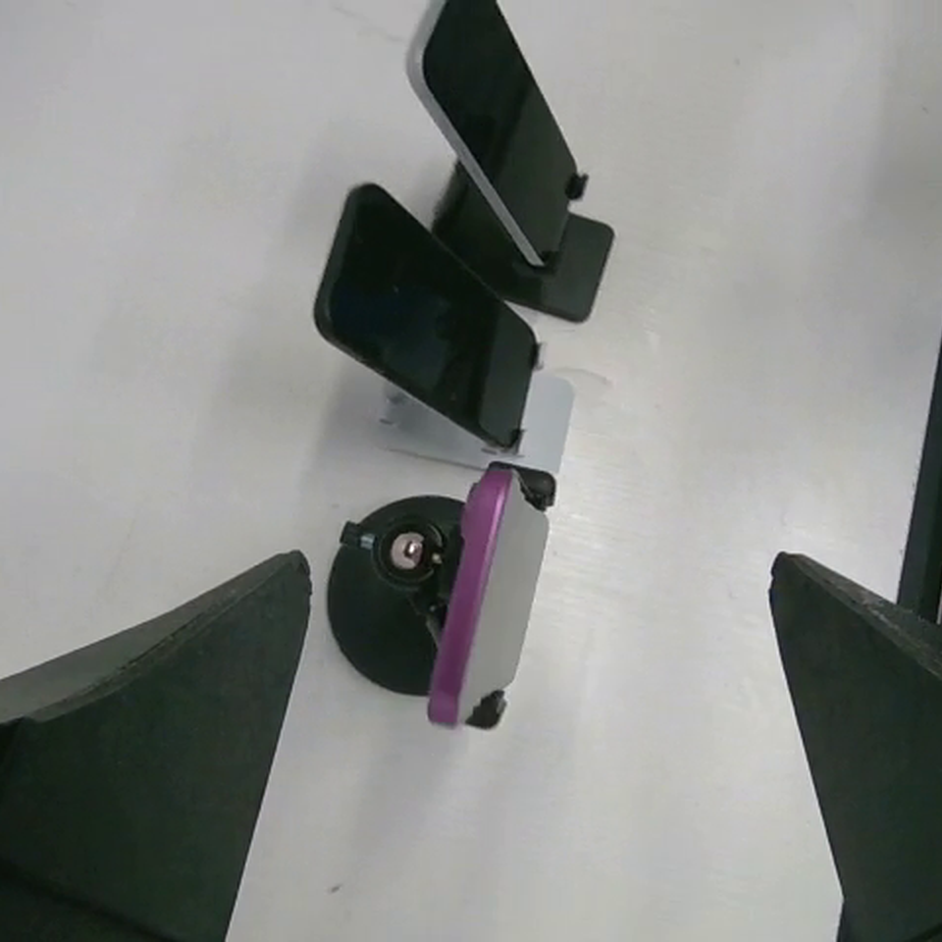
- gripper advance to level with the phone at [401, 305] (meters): 0.191
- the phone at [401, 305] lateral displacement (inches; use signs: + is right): -2.5
